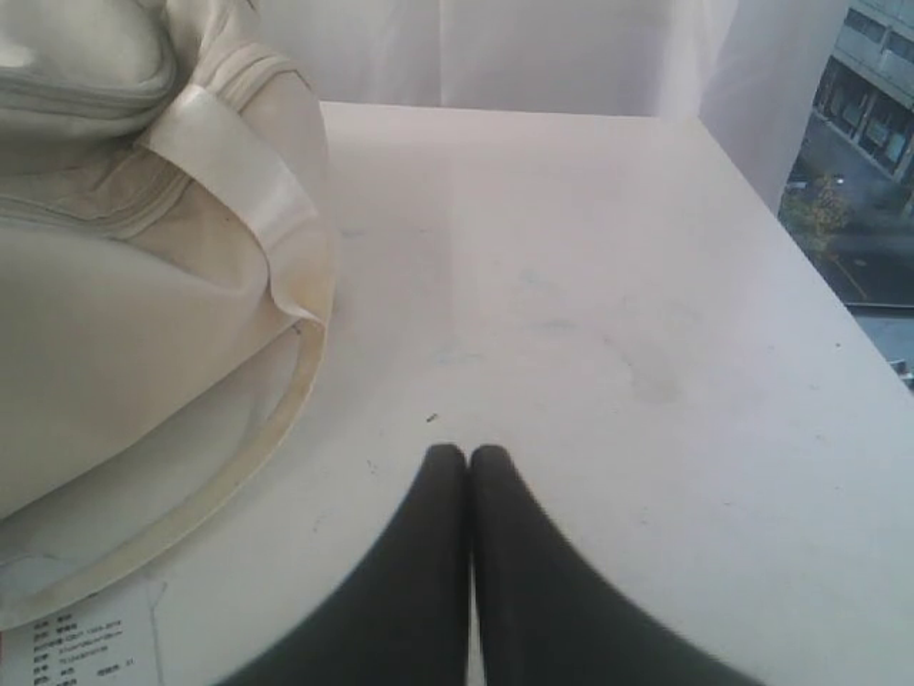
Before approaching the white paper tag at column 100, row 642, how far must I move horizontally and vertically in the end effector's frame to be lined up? 128 mm to the left, 126 mm down
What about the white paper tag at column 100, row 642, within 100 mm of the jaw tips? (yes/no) no
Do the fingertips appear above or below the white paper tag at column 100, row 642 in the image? above
